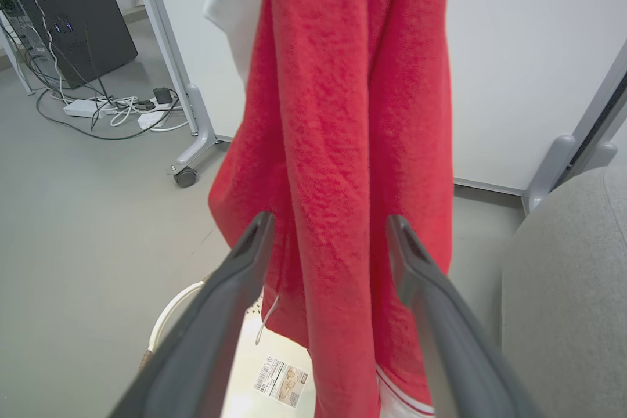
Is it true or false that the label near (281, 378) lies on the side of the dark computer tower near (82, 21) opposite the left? True
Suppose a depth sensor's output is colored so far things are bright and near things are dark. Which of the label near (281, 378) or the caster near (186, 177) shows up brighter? The caster
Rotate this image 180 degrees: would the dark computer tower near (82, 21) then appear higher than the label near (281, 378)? No
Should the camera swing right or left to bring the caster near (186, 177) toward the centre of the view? Left
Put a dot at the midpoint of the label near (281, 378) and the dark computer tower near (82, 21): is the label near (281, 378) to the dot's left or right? Right
